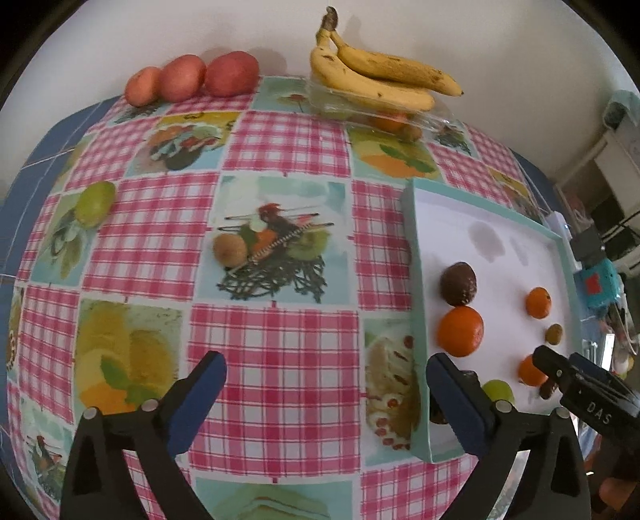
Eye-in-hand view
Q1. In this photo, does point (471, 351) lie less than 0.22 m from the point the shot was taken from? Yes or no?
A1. yes

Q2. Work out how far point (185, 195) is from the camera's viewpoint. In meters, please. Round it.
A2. ~0.19 m

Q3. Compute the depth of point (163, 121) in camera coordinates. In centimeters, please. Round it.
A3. ~22 cm

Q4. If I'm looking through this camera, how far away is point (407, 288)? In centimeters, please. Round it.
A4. ~19 cm

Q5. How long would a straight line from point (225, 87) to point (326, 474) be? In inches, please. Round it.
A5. ~17 in

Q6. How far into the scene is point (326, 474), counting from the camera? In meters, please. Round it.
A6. ~0.13 m

